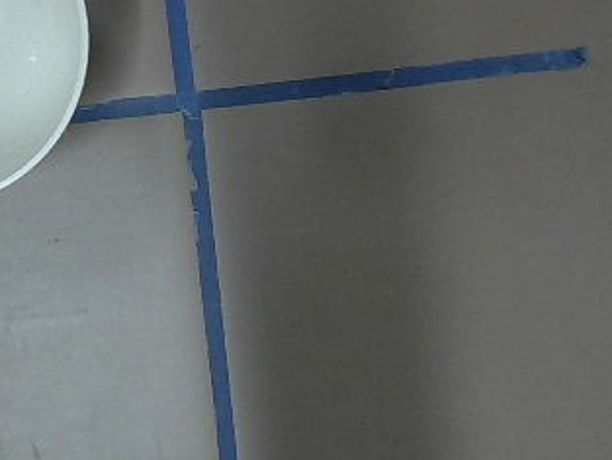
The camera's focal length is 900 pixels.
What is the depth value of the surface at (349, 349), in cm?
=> ~49.6 cm.
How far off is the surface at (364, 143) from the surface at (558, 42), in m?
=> ~0.111 m.
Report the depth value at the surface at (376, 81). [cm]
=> ~47.5 cm.
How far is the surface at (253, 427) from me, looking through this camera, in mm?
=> ~497 mm.
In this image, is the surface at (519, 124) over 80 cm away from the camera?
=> Nope.
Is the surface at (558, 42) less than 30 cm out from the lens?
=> Nope.
